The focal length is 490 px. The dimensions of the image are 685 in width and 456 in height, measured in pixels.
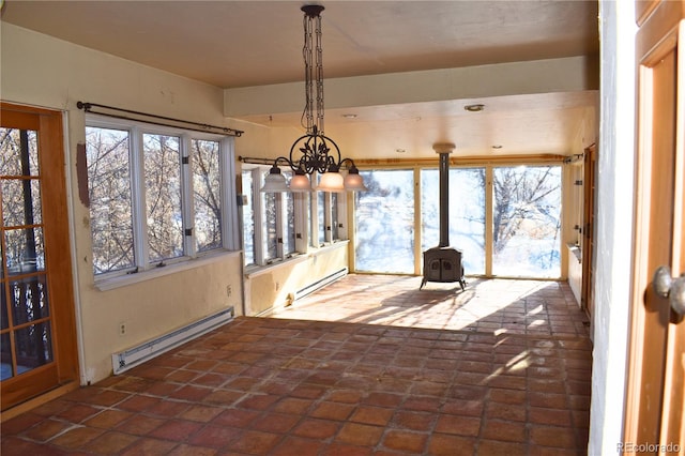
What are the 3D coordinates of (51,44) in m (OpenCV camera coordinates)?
(-1.98, -1.25, 3.33)

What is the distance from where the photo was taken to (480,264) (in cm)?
961

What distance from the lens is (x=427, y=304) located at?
7.32 m

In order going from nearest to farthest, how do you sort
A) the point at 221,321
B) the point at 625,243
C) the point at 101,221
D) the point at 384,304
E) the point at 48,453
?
the point at 625,243 < the point at 48,453 < the point at 101,221 < the point at 221,321 < the point at 384,304

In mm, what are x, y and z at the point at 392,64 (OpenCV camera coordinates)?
(435, -1427, 4273)

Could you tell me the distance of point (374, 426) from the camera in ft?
9.30

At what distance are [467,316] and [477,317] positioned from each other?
141mm

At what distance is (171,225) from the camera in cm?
471

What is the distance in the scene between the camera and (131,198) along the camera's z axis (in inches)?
164

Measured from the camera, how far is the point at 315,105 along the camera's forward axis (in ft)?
16.3

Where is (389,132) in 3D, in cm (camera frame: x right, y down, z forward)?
(64, -132, 673)

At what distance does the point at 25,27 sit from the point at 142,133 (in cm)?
123

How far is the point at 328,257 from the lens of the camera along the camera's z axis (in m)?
8.80

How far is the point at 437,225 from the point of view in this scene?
9.90 metres

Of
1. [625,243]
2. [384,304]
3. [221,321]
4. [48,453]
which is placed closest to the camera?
[625,243]

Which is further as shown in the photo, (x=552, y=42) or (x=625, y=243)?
(x=552, y=42)

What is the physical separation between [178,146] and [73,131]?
51.9 inches

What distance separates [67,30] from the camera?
322 cm

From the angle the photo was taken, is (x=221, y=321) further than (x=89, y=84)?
Yes

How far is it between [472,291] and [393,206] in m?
2.67

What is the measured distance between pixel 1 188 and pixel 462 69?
370 cm

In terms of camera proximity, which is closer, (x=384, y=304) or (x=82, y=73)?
(x=82, y=73)

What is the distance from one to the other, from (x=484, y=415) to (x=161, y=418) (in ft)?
6.46
